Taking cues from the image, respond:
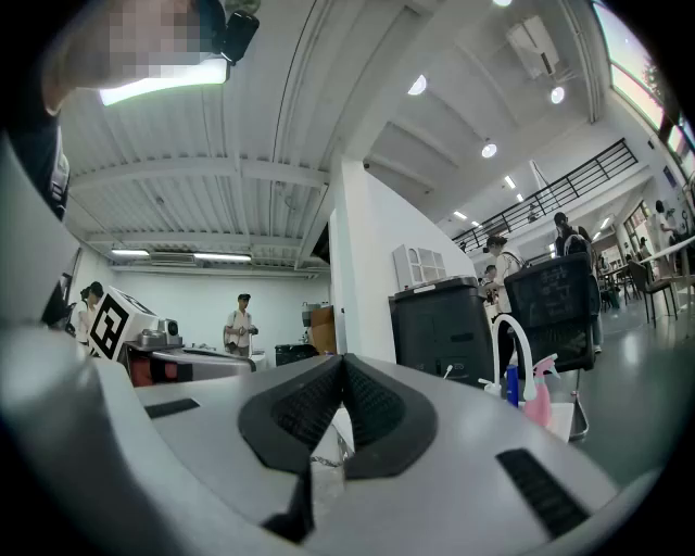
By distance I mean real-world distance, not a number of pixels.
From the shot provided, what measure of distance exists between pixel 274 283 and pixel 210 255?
1.582 metres

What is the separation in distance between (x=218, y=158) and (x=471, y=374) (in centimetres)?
282.6

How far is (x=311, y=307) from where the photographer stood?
10.356 feet

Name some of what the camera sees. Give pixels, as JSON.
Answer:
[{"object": "toothbrush", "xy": [450, 367]}]

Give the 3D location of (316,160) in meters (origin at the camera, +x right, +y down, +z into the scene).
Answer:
(-0.363, -1.294, 1.663)

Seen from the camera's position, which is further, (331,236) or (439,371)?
(331,236)

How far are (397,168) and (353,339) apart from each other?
5.618 metres

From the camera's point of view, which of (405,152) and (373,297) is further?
(405,152)

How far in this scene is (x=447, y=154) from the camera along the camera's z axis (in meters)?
4.263

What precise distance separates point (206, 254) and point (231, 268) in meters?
0.990

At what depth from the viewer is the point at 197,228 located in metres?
2.335

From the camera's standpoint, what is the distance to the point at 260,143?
1329 mm

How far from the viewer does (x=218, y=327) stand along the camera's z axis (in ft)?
10.143

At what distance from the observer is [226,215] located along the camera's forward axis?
7.332 feet

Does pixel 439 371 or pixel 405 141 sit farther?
pixel 405 141

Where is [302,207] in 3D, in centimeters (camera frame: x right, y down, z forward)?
(-71.1, -100.7, 241.9)

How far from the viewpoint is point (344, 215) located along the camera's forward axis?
46.97 inches

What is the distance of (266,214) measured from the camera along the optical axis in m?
2.420
